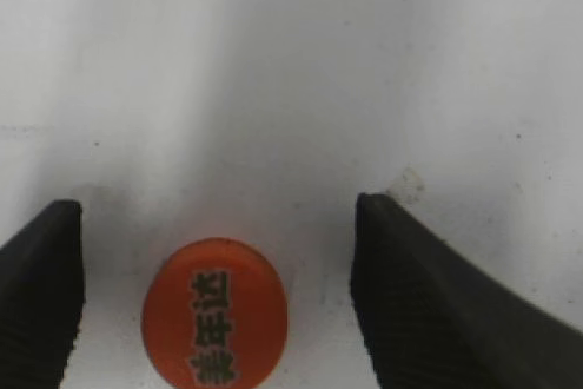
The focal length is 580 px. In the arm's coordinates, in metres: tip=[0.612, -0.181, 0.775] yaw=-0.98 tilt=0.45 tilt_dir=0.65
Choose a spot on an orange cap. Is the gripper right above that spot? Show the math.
Orange cap: pixel (214, 334)
Where the gripper would land: (220, 242)
Offset right in the picture ≈ -0.001 m
Offset up in the picture ≈ -0.016 m
Picture right, in the arm's axes = (cos(yaw), sin(yaw)) = (cos(-0.98), sin(-0.98)) = (0.557, -0.830)
Picture up, in the arm's axes = (-sin(yaw), cos(yaw)) = (0.830, 0.557)
Move = offset right × picture right + offset up × picture up = -0.001 × (0.557, -0.830) + (-0.016) × (0.830, 0.557) = (-0.014, -0.008) m
New position = tip + move = (0.612, -0.181) + (-0.014, -0.008) = (0.598, -0.189) m
Length of the move = √((-0.014)² + (-0.008)²) = 0.016 m
Lined up (within 0.02 m)? 0.016 < 0.02, so yes
